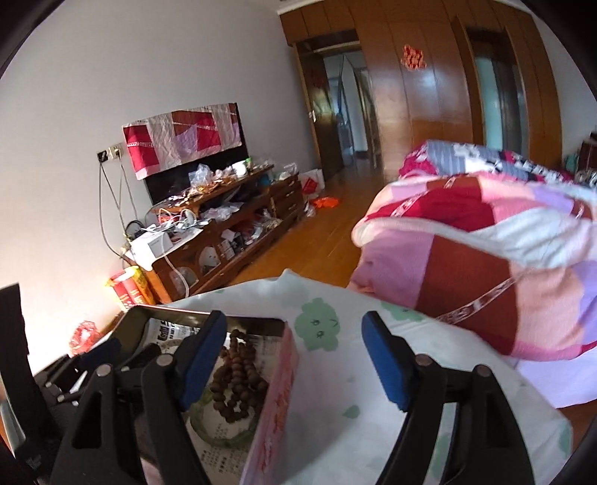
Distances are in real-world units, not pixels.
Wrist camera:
the spot at pixel (240, 164)–the spot at pixel (209, 178) distance: 0.24 meters
the spot at pixel (219, 279) → the spot at pixel (256, 82) length: 1.97 meters
true distance the spot at pixel (425, 352) to the spot at pixel (158, 232): 1.18 meters
the spot at pixel (256, 82) camera range: 1.83 meters
